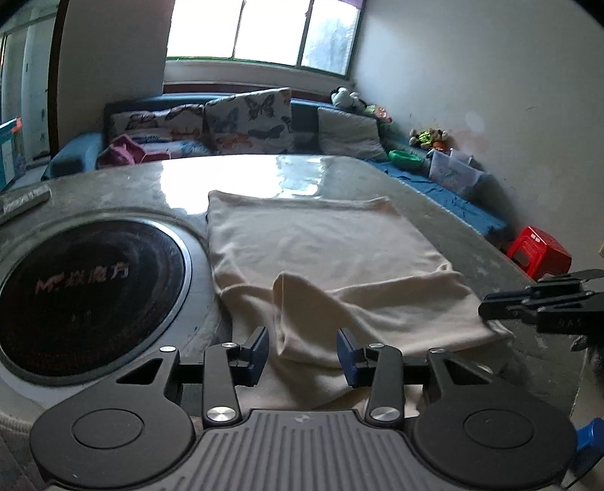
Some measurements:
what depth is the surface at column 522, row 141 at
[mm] Depth: 1432 millimetres.
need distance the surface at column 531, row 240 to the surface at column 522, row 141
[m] Just about 0.881 metres.
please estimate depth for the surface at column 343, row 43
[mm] I'd estimate 2476 millimetres.
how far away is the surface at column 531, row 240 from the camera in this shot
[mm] The depth is 1173 millimetres.
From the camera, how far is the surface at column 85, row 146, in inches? 39.3 inches.
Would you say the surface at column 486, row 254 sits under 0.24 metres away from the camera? no
